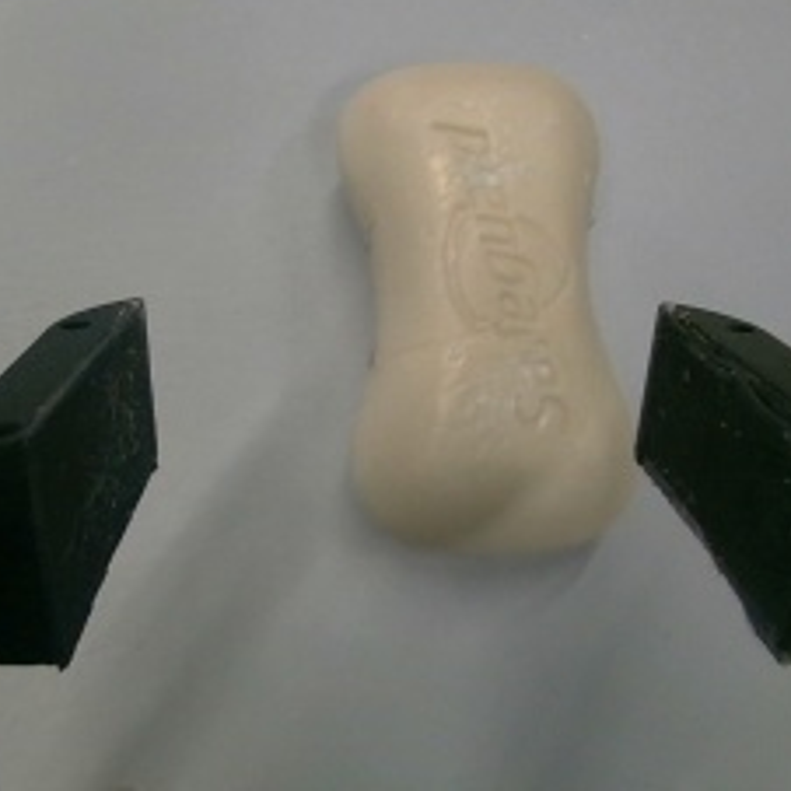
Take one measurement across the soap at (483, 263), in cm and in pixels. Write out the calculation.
Actual size ≈ 9.2 cm
Opposite edges: (475, 66), (496, 555)
Size in the image = √((496 - 475)² + (555 - 66)²) = 489 px
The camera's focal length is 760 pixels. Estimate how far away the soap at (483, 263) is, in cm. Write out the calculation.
Depth = focal length × actual size / size in the image = 760 × 9.2 / 489 = 14.3 cm
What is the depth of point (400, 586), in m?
0.150
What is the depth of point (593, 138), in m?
0.152
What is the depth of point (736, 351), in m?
0.091
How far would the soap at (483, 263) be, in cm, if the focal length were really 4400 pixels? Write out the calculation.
Depth = focal length × actual size / size in the image = 4400 × 9.2 / 489 = 82.8 cm
